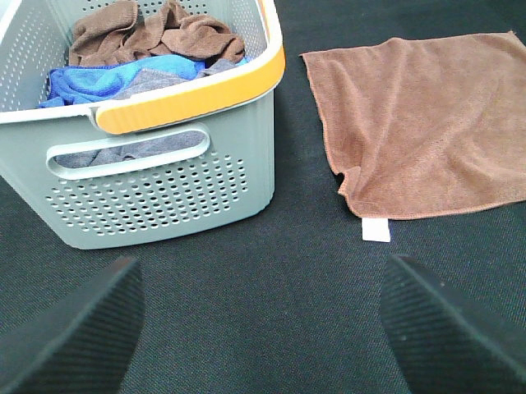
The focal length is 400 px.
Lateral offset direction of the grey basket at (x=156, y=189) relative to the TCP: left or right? Left
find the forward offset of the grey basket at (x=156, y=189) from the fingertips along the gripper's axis 22.4 centimeters
